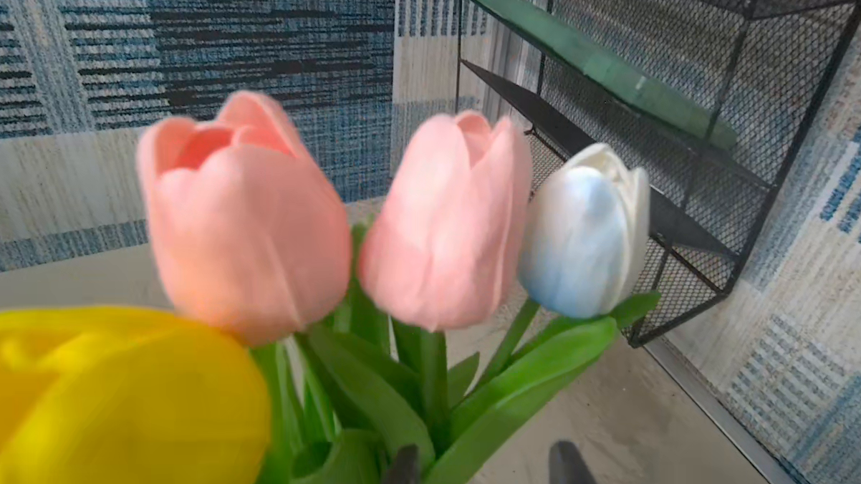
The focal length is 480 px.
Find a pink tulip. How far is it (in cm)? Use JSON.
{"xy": [248, 232], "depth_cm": 7.8}
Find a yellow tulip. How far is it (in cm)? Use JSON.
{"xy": [87, 473], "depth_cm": 5.4}
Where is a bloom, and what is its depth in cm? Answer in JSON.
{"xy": [583, 253], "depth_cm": 12.1}
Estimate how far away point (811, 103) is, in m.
0.346
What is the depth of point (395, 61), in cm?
63.0
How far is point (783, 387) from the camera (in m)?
0.428
